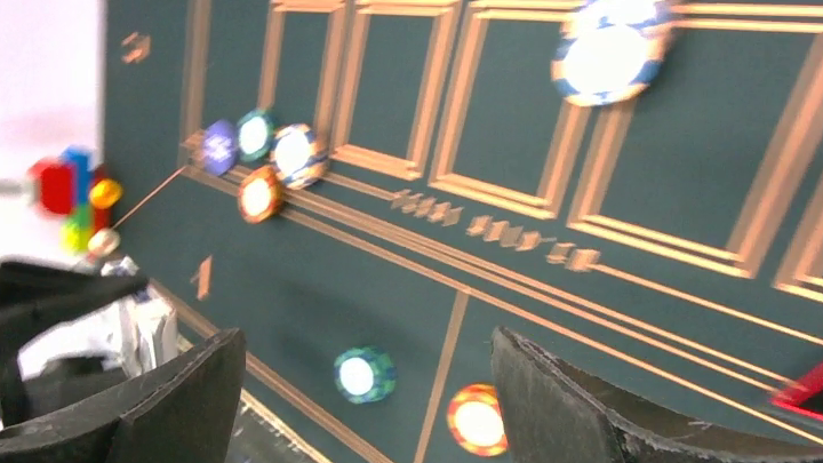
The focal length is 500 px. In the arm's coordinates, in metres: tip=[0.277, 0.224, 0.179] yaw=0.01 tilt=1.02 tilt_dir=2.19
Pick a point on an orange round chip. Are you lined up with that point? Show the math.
Orange round chip: pixel (476, 424)
Going straight down, the gripper lands at: (570, 314)
Offset right in the image ≈ -0.053 m
Offset up in the image ≈ -0.070 m
Image right, in the arm's axes = (cos(yaw), sin(yaw)) = (cos(0.01), sin(0.01)) = (1.000, 0.010)
Image up, in the arm's axes = (-sin(yaw), cos(yaw)) = (-0.010, 1.000)
Move = offset right * image right + offset up * image up = -0.053 * (1.000, 0.010) + (-0.070) * (-0.010, 1.000) = (-0.052, -0.071) m
Target = tip + move = (0.277, 0.224) + (-0.052, -0.071) = (0.225, 0.153) m
Length of the move = sqrt((-0.052)^2 + (-0.071)^2) = 0.088 m
Lined up (within 0.02 m)? 0.088 >= 0.02, so no
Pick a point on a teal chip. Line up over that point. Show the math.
Teal chip: pixel (365, 372)
Going straight down, the gripper lands at: (570, 314)
Offset right in the image ≈ -0.141 m
Offset up in the image ≈ -0.052 m
Image right, in the arm's axes = (cos(yaw), sin(yaw)) = (cos(0.01), sin(0.01)) = (1.000, 0.010)
Image up, in the arm's axes = (-sin(yaw), cos(yaw)) = (-0.010, 1.000)
Move = offset right * image right + offset up * image up = -0.141 * (1.000, 0.010) + (-0.052) * (-0.010, 1.000) = (-0.140, -0.053) m
Target = tip + move = (0.277, 0.224) + (-0.140, -0.053) = (0.137, 0.171) m
Length of the move = sqrt((-0.140)^2 + (-0.053)^2) = 0.150 m
Lined up before the move (within 0.02 m)? 0.150 >= 0.02, so no
